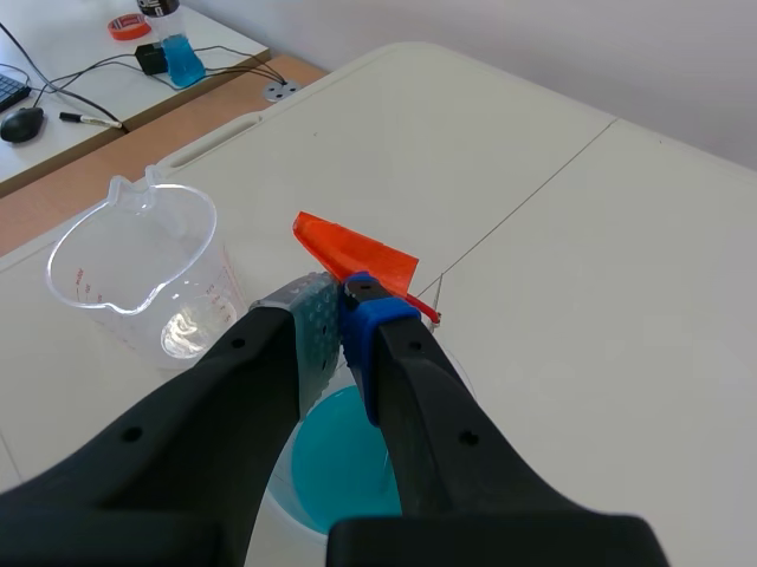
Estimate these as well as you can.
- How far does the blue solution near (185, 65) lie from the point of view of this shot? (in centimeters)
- ~89.8cm
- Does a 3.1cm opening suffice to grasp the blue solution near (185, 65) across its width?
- no
